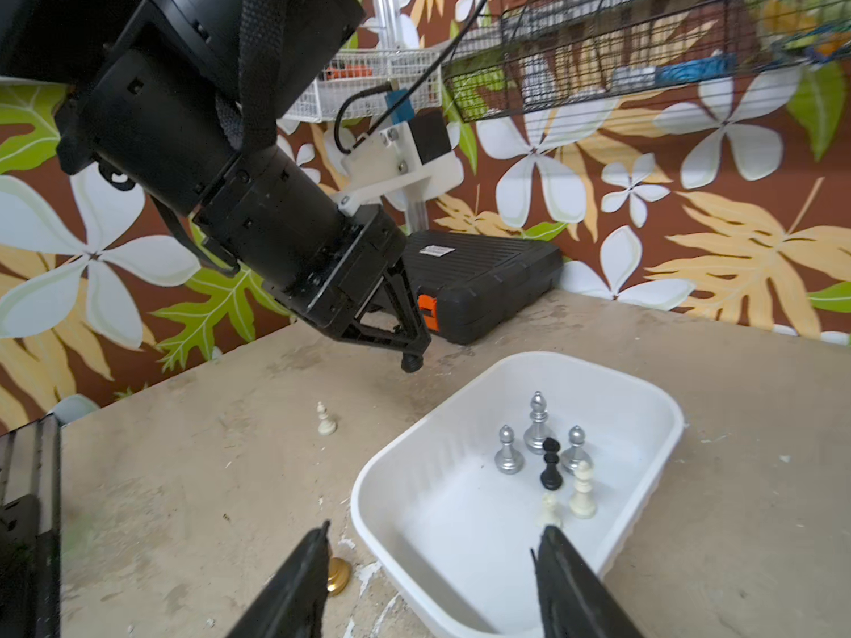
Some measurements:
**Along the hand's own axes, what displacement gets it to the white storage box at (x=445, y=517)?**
The gripper should go 1.1 centimetres to the right, 18.2 centimetres down and 15.6 centimetres forward.

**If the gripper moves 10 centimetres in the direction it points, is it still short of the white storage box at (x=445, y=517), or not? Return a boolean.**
True

